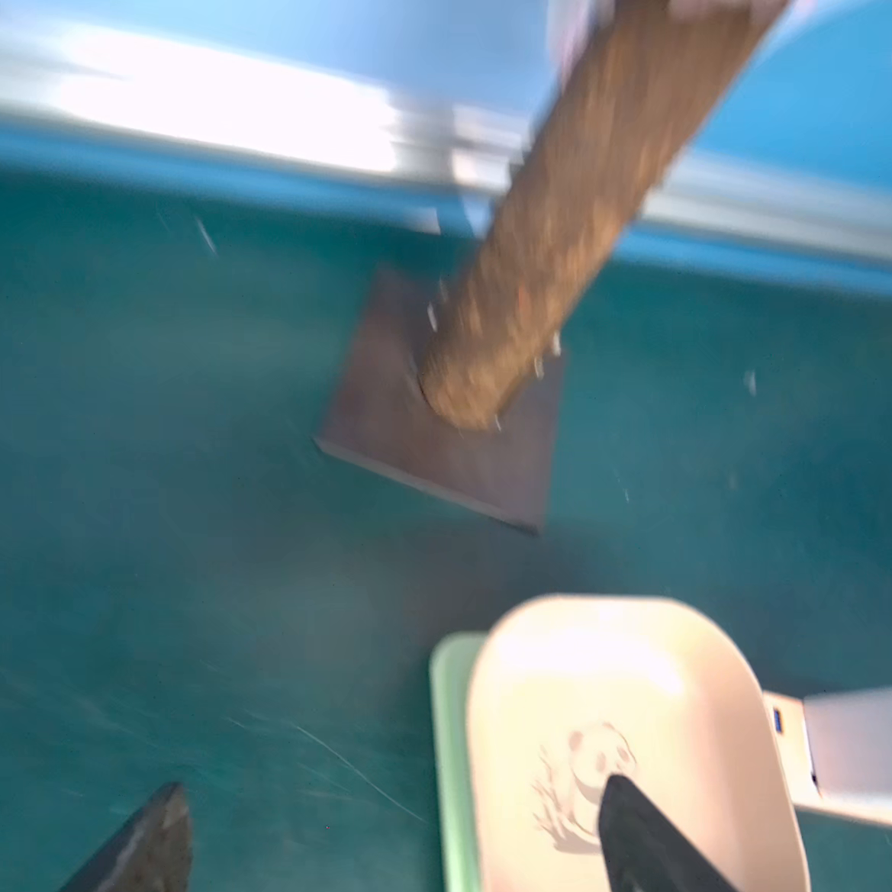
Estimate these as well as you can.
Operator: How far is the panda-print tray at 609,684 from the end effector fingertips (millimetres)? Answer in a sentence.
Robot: That's about 190 mm.
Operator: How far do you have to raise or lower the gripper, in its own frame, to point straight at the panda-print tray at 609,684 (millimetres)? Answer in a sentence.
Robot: The up/down offset of the panda-print tray at 609,684 from the tool axis, in the gripper's own frame, is 101 mm down.
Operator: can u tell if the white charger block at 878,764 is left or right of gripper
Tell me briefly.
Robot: Right, as far as I can tell.
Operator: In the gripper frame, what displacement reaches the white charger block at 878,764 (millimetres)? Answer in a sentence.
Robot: It's 225 mm right, 121 mm down and 96 mm forward.
